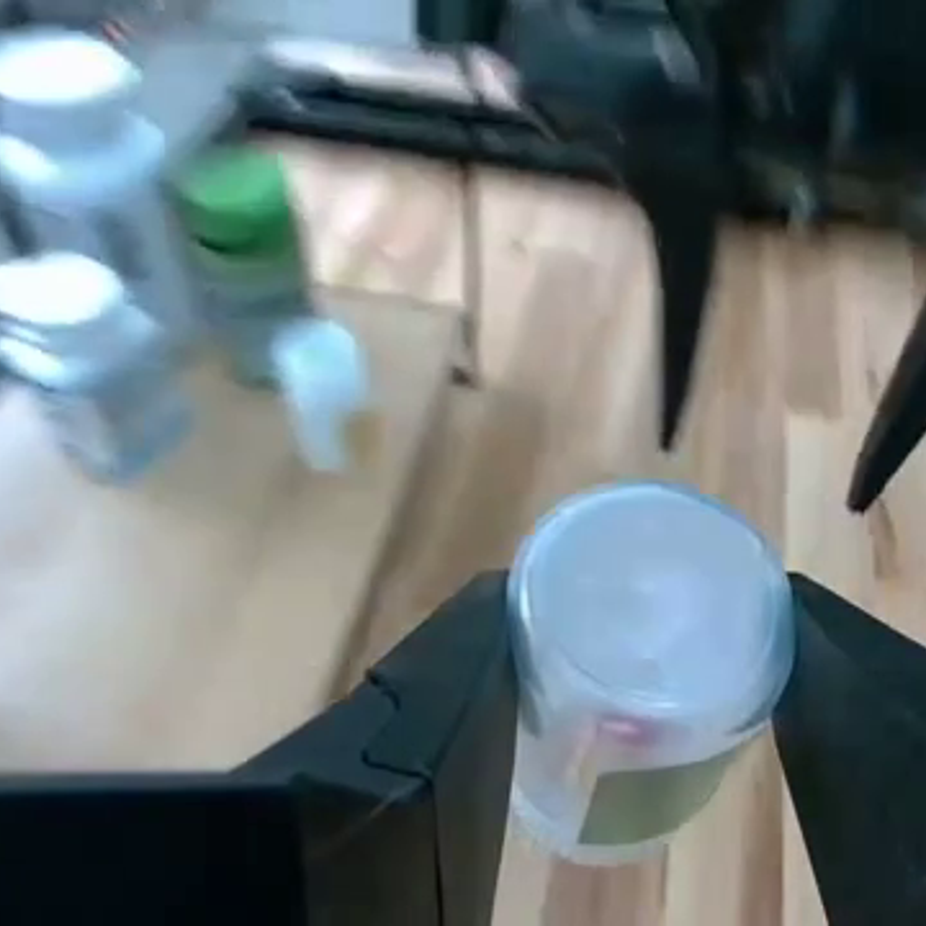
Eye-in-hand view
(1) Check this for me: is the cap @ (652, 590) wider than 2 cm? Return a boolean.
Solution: true
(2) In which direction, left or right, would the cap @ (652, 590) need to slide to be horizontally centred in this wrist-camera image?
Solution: left
